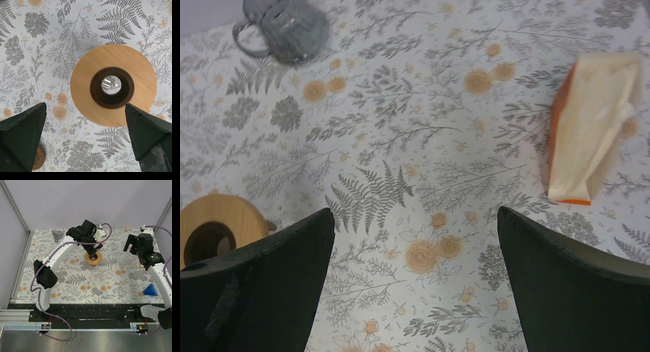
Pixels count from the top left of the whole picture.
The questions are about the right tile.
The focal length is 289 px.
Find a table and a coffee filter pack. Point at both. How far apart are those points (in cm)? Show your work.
Table: at (400, 95), depth: about 44.2 cm
Coffee filter pack: at (592, 125), depth: about 28.6 cm
Difference in the image plane: about 21.5 cm
Depth difference = 44.2 - 28.6 = 15.6 cm
Distance = sqrt(difference in the image plane^2 + depth difference^2) = sqrt(21.5^2 + 15.6^2) = 26.6 cm
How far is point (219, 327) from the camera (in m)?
0.065
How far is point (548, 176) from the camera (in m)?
0.383
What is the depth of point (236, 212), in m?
0.293
